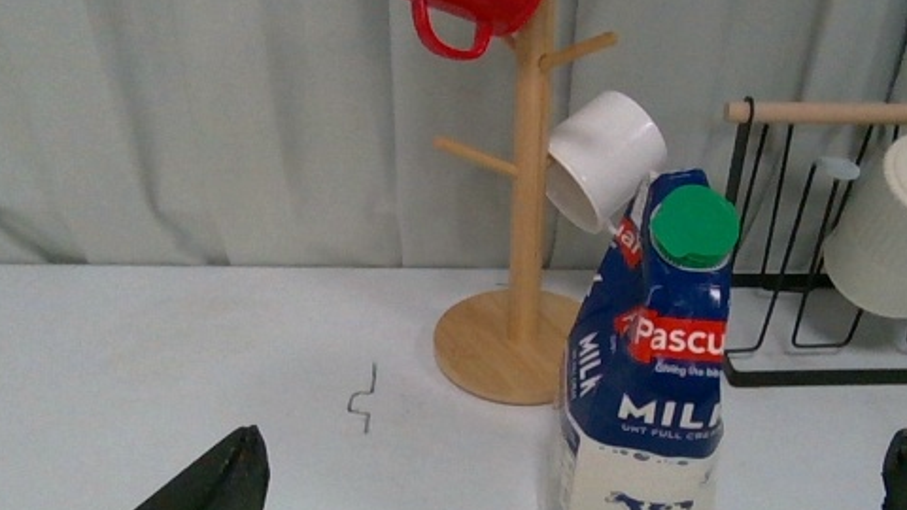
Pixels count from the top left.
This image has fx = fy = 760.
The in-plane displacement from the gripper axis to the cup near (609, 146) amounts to 2.5 inches to the right and 3.7 inches down.
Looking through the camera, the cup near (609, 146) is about 18.4 inches away.
